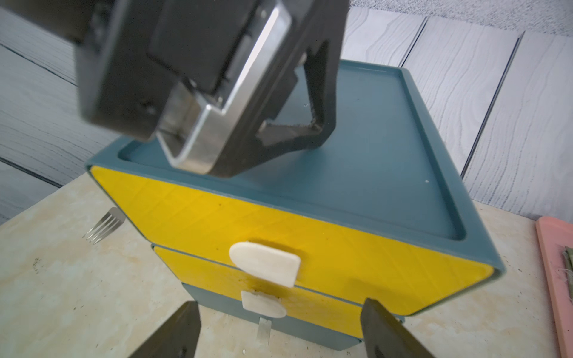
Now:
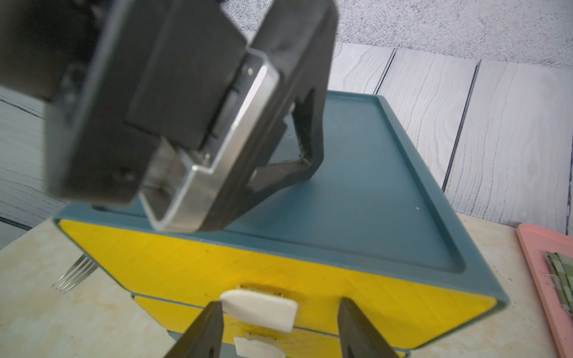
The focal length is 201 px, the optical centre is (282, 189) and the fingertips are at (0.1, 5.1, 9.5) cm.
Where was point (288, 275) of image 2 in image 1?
[293, 233]
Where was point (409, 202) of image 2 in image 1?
[419, 175]
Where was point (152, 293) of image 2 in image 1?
[170, 244]
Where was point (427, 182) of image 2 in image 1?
[440, 157]
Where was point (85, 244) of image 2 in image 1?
[112, 192]
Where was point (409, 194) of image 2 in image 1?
[420, 168]
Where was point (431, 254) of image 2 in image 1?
[434, 223]
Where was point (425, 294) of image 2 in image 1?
[422, 259]
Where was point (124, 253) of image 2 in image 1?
[147, 203]
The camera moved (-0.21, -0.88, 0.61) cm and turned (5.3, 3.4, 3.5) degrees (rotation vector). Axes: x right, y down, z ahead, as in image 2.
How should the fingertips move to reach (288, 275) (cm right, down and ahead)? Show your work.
In image 1: (293, 233)
Lens distortion: small, but non-square pixels can throw off triangulation
Depth by eye: about 8.7 cm
Right of the camera: about 0.2 cm
Down from the camera: about 3.4 cm
Offset = (right, down, depth) - fingertips = (0.2, 3.4, 8.7) - (0.1, 5.1, 9.5) = (0.1, -1.7, -0.8) cm
Between the fingers? no
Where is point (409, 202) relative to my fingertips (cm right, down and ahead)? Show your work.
In image 1: (419, 175)
Lens distortion: small, but non-square pixels can throw off triangulation
Depth by eye: about 10.8 cm
Right of the camera = (x - centre x) * depth / focal length = (409 - 282) * 10.8 / 201 = 6.8 cm
Down from the camera = (y - centre y) * depth / focal length = (202 - 189) * 10.8 / 201 = 0.7 cm
Offset = (right, down, depth) - fingertips = (6.8, 0.7, 10.8) - (0.1, 5.1, 9.5) = (6.7, -4.4, 1.3) cm
Between the fingers? no
